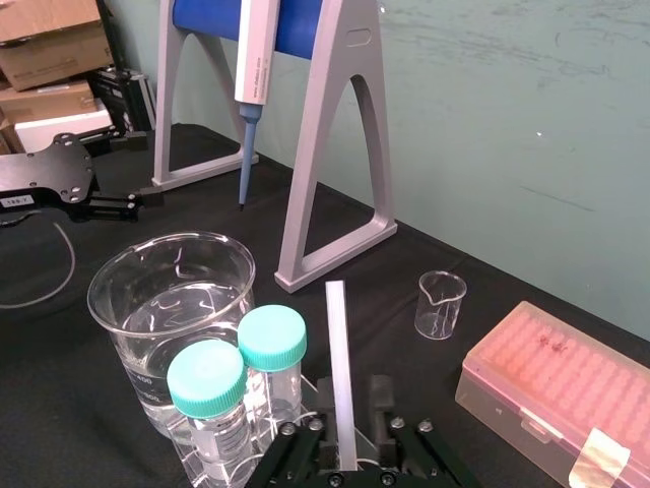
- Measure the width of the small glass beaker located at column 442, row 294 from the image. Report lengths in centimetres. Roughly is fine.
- roughly 3 centimetres
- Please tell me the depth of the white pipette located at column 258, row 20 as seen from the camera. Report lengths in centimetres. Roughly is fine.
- 33 centimetres.
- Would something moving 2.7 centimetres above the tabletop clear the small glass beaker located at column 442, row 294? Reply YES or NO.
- NO
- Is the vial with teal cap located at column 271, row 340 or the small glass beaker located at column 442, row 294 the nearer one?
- The vial with teal cap is nearer the lens.
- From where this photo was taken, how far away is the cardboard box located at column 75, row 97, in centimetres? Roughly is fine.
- 146 centimetres, roughly.
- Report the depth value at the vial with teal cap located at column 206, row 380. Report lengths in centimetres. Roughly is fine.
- Roughly 17 centimetres.
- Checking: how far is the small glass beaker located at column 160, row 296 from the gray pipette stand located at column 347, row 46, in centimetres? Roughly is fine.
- About 23 centimetres, straight-line.
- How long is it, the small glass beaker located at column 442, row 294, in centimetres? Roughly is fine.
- Roughly 6 centimetres.
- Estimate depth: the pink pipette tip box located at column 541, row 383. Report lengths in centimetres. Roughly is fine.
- 26 centimetres, roughly.
